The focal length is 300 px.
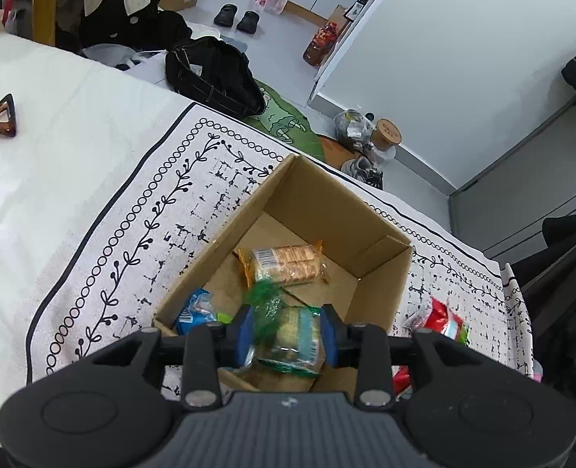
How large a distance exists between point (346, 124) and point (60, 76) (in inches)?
41.12

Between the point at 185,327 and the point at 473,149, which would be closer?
the point at 185,327

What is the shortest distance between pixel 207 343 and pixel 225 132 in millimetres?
336

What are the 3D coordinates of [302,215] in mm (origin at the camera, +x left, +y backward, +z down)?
(-16, -320, -20)

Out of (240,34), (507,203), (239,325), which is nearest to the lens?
(239,325)

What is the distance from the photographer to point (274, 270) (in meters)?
0.278

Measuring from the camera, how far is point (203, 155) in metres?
0.344

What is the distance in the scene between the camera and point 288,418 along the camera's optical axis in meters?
0.053

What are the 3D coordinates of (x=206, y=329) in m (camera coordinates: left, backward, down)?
(0.027, -0.094, 0.032)

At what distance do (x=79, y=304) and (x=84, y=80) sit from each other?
1.059ft

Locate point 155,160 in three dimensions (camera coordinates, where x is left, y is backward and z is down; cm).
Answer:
(15.3, -31.3, -8.6)

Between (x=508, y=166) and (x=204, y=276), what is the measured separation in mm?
1474

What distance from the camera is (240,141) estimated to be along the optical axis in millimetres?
375

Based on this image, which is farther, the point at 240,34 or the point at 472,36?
the point at 240,34

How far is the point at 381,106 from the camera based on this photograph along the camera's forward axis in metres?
1.226

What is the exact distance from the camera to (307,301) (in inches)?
11.97

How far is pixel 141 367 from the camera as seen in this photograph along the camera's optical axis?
2.64 inches

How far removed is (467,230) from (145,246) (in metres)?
1.409

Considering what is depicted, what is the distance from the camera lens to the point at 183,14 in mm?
1280

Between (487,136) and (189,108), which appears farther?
(487,136)

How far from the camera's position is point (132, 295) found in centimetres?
23.5

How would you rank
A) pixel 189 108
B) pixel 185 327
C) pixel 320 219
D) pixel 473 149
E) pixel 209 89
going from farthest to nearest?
pixel 473 149 → pixel 209 89 → pixel 189 108 → pixel 320 219 → pixel 185 327

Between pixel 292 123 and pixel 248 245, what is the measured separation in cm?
96.3
